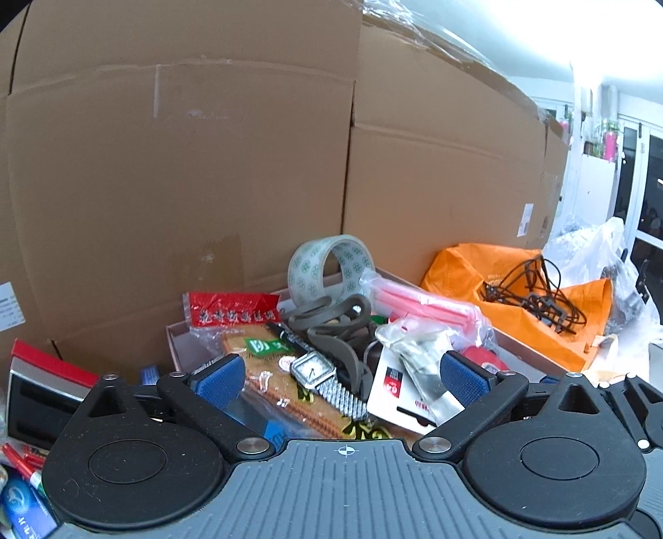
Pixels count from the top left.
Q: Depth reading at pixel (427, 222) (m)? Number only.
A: 0.447
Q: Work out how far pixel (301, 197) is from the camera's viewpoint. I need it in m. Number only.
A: 0.309
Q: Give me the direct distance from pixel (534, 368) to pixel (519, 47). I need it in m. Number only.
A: 2.440
